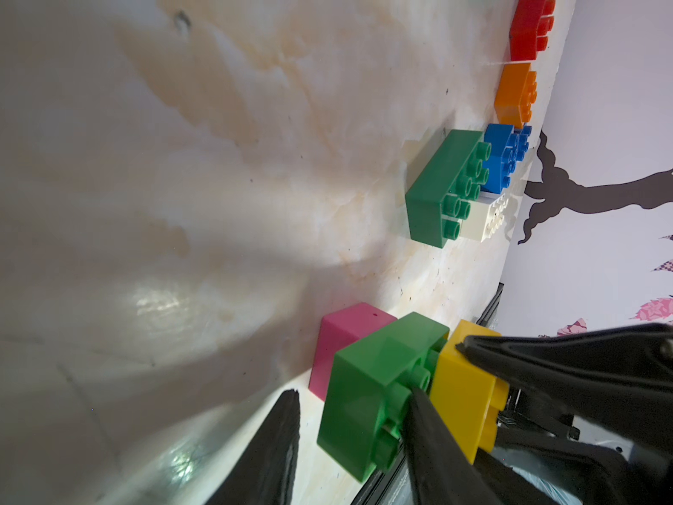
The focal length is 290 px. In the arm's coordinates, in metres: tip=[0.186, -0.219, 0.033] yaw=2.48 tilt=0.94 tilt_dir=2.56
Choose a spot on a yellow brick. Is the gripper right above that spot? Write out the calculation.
Yellow brick: at (462, 398)
Going straight down, the gripper lands at: (348, 407)
Error right in the image ~ 0.025 m
Error up in the image ~ 0.000 m
Image right, in the arm's axes = (cos(yaw), sin(yaw)) = (cos(2.48), sin(2.48)) = (-0.789, 0.614)
Image up, in the arm's axes = (-sin(yaw), cos(yaw)) = (-0.614, -0.789)
Move = error right * image right + error up * image up = 0.025 * (-0.789, 0.614) + 0.000 * (-0.614, -0.789) = (-0.020, 0.015) m
Goal = tip + move = (0.186, -0.219) + (-0.020, 0.015) = (0.166, -0.204) m
Distance to move = sqrt((-0.020)**2 + 0.015**2) = 0.025 m
Lined up (within 0.02 m)? 0.025 >= 0.02, so no
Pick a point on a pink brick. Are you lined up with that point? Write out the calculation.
Pink brick: at (344, 337)
Going straight down, the gripper lands at: (348, 407)
Error right in the image ~ 0.012 m
Error up in the image ~ 0.013 m
Image right, in the arm's axes = (cos(yaw), sin(yaw)) = (cos(2.48), sin(2.48)) = (-0.789, 0.614)
Image up, in the arm's axes = (-sin(yaw), cos(yaw)) = (-0.614, -0.789)
Move = error right * image right + error up * image up = 0.012 * (-0.789, 0.614) + 0.013 * (-0.614, -0.789) = (-0.017, -0.003) m
Goal = tip + move = (0.186, -0.219) + (-0.017, -0.003) = (0.169, -0.222) m
Distance to move = sqrt((-0.017)**2 + (-0.003)**2) = 0.017 m
Lined up (within 0.02 m)? 0.017 < 0.02, so yes
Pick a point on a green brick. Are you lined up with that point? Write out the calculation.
Green brick: at (360, 398)
Going straight down, the gripper lands at: (348, 407)
Error right in the image ~ -0.004 m
Error up in the image ~ 0.012 m
Image right, in the arm's axes = (cos(yaw), sin(yaw)) = (cos(2.48), sin(2.48)) = (-0.789, 0.614)
Image up, in the arm's axes = (-sin(yaw), cos(yaw)) = (-0.614, -0.789)
Move = error right * image right + error up * image up = -0.004 * (-0.789, 0.614) + 0.012 * (-0.614, -0.789) = (-0.004, -0.012) m
Goal = tip + move = (0.186, -0.219) + (-0.004, -0.012) = (0.182, -0.231) m
Distance to move = sqrt((-0.004)**2 + (-0.012)**2) = 0.013 m
Lined up (within 0.02 m)? 0.013 < 0.02, so yes
